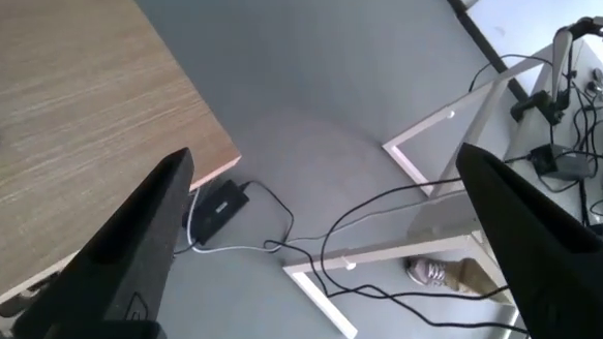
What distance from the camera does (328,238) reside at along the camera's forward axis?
1.24 m

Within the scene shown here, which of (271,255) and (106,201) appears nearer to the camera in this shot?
(106,201)

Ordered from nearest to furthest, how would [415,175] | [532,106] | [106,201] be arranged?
[106,201]
[532,106]
[415,175]

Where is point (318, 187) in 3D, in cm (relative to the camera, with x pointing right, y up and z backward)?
(6.3, -6.9, -129.9)

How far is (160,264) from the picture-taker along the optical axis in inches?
3.52

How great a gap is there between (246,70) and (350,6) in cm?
79.1

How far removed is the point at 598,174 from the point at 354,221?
2.500ft

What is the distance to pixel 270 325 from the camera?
3.417ft

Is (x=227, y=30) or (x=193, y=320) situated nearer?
(x=193, y=320)

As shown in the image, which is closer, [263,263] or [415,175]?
[263,263]

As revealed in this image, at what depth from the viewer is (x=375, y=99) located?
1620mm

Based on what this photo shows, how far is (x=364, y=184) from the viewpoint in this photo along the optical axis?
141.2cm

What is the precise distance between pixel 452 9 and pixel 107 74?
252.2 cm

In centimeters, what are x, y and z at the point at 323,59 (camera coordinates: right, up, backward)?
(9.9, 50.9, -155.4)

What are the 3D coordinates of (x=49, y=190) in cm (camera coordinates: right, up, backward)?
(-21.0, -1.8, -27.3)

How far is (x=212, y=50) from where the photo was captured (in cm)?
129.6

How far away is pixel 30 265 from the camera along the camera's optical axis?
251 millimetres

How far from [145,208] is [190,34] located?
53.21 inches

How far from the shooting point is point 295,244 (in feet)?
3.83

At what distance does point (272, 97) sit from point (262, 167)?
315mm

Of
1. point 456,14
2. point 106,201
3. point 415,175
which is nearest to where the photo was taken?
point 106,201

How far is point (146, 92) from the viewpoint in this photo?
1.121 ft

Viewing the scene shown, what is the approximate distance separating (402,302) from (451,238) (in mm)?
864
